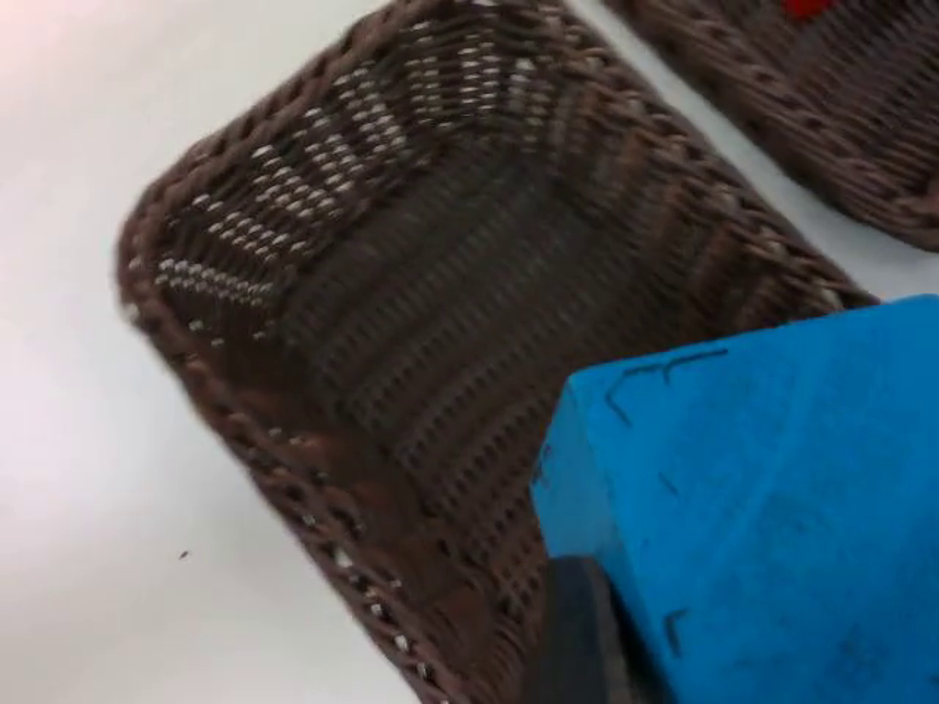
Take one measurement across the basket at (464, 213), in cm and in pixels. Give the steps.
Physical span ≈ 19.0 cm
Edge pixels: (274, 505), (659, 100)
Span in pixels = √((659 − 274)² + (505 − 100)²) = 559 px
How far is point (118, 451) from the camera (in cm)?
35.9
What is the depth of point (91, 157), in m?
0.391
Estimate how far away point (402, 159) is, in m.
0.360
